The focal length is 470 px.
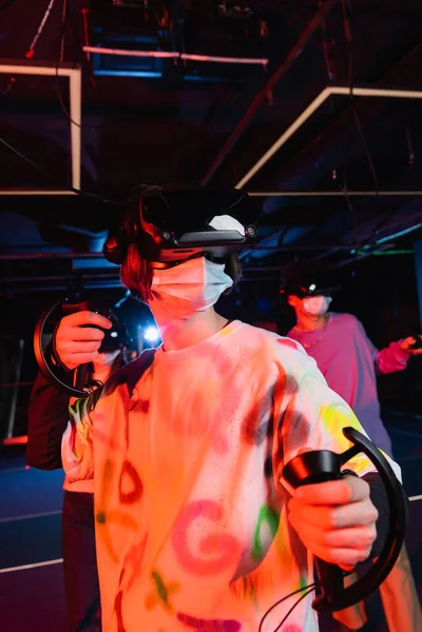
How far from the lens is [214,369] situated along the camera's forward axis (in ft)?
3.36

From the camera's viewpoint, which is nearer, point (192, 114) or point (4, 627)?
point (4, 627)

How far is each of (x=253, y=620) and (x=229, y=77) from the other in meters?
3.33

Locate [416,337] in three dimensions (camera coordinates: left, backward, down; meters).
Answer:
(-1.09, -2.49, 0.12)

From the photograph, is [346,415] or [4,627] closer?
[346,415]

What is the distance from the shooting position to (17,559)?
12.4 ft

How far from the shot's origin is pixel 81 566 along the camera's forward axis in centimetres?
253

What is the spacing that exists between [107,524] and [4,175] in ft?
15.4

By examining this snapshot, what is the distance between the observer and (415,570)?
3.10 meters

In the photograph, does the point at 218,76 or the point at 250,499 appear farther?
the point at 218,76

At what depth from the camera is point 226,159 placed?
498 centimetres

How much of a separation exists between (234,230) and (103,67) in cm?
230

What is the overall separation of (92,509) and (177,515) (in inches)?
69.2

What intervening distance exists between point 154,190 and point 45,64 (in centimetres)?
132

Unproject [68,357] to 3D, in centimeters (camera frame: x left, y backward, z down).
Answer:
(31, -100, 9)

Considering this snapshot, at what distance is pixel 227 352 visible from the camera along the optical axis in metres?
1.03

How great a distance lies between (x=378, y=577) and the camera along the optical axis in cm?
61

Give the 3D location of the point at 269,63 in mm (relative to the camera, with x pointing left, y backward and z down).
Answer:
(-415, -3307, -1791)

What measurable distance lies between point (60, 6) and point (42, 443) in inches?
112

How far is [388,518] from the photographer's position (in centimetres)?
66

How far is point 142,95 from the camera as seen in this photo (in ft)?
12.8

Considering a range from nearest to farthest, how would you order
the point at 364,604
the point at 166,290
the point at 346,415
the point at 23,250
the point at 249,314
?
the point at 346,415, the point at 166,290, the point at 364,604, the point at 23,250, the point at 249,314

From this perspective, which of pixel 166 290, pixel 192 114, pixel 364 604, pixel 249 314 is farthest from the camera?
pixel 249 314
